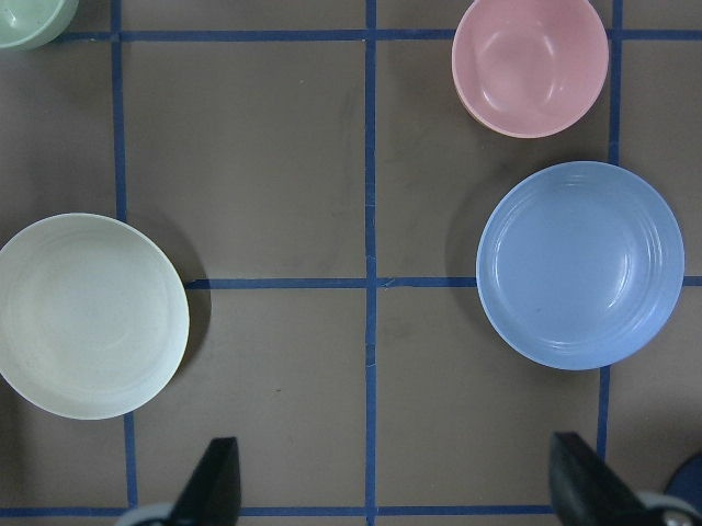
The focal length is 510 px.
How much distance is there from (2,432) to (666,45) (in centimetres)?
77.1

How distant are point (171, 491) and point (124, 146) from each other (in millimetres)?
355

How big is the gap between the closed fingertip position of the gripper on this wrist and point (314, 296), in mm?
356

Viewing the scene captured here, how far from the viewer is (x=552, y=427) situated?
0.525 meters

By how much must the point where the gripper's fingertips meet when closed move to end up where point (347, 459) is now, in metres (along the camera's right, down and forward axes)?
(-0.018, 0.145, 0.366)

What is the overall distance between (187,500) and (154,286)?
1.375 ft

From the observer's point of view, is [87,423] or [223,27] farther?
[87,423]

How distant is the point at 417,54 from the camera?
1.616ft

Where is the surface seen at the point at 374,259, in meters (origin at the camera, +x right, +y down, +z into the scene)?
(0.021, -0.004, 0.509)

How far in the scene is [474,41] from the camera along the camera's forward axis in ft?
1.547

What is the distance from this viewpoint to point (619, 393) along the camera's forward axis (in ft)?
1.712

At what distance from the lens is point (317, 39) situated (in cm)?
49.2

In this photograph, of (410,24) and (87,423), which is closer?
(410,24)

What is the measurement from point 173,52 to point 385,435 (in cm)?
43.5

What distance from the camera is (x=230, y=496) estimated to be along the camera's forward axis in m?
0.137

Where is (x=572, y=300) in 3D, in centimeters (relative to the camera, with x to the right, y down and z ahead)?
(21.9, 3.8, 51.1)

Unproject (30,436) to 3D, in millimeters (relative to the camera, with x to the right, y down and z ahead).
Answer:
(-333, 179, 523)

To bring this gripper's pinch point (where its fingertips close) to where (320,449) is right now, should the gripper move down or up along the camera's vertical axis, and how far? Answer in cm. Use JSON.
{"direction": "down", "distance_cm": 13.5}

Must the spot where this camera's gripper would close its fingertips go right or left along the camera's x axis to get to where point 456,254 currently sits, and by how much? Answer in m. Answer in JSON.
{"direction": "right", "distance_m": 0.092}

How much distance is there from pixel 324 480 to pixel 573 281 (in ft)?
1.066

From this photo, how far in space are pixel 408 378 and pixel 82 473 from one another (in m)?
0.352

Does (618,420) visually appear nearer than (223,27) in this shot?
No

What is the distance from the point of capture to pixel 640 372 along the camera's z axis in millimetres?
520

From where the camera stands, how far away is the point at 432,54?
0.493m

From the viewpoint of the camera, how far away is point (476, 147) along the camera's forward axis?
50.0 cm
